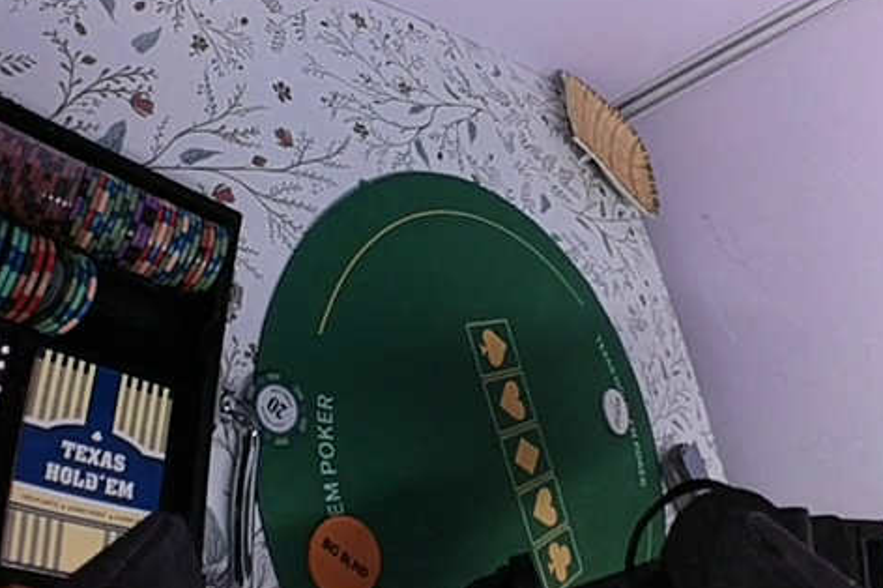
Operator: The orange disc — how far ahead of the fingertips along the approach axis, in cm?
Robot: 15.0 centimetres
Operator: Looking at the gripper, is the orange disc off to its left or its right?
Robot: left
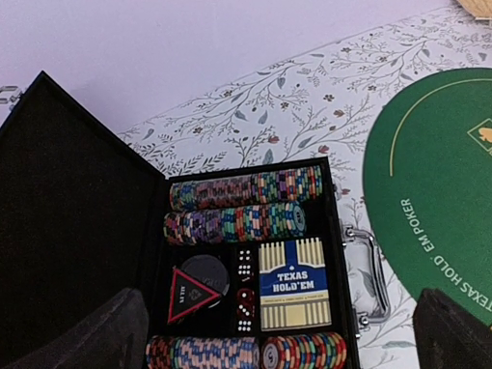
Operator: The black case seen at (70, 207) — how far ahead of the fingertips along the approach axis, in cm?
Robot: 15.5 centimetres
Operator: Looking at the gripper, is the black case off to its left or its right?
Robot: left
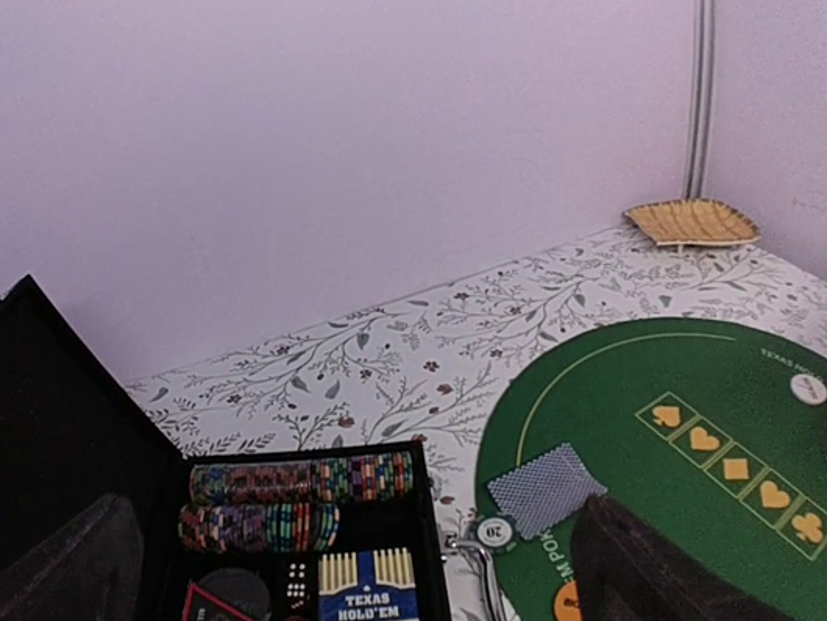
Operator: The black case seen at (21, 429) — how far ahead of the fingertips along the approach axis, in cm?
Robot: 14.8 centimetres
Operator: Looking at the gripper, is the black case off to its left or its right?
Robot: left
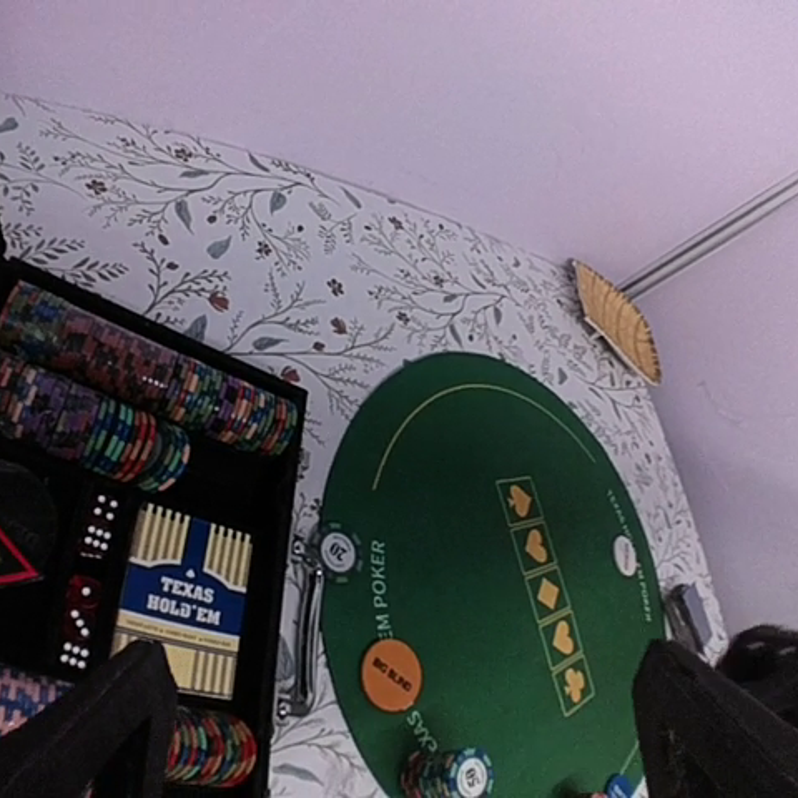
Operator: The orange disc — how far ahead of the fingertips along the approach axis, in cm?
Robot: 17.0 centimetres
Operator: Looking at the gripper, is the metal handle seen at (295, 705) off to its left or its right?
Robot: left
